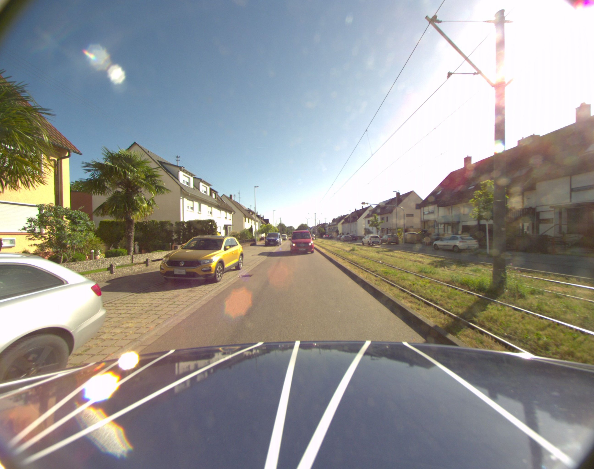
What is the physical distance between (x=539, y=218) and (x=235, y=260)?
1094 inches

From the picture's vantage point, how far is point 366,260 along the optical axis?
1193 centimetres

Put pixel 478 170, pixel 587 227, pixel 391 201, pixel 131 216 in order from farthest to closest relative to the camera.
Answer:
pixel 391 201 > pixel 478 170 > pixel 587 227 > pixel 131 216

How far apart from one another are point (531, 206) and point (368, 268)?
22.7m

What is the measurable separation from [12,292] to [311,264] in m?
9.73

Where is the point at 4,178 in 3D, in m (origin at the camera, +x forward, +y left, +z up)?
(5.28, 7.44, 1.47)

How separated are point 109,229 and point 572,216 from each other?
36980 millimetres

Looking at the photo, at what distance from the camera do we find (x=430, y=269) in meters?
8.76

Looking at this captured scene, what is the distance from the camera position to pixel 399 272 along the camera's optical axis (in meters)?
8.12

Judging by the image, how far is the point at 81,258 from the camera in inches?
332

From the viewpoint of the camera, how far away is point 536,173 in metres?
19.8

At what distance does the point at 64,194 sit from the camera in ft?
35.0

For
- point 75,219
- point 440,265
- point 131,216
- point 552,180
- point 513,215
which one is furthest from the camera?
point 513,215

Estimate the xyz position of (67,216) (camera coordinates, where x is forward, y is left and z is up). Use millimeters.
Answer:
(6780, 7507, 643)

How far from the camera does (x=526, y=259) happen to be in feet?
41.2

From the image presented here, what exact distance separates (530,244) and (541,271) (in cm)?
1007

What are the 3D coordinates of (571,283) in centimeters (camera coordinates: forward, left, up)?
(626, -821, -140)

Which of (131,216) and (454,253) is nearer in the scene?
(131,216)

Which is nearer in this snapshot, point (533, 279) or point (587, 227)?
point (533, 279)

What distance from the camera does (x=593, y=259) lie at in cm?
1162

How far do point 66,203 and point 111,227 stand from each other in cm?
543

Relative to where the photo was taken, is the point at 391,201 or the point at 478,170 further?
the point at 391,201

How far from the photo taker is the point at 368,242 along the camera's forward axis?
93.1ft
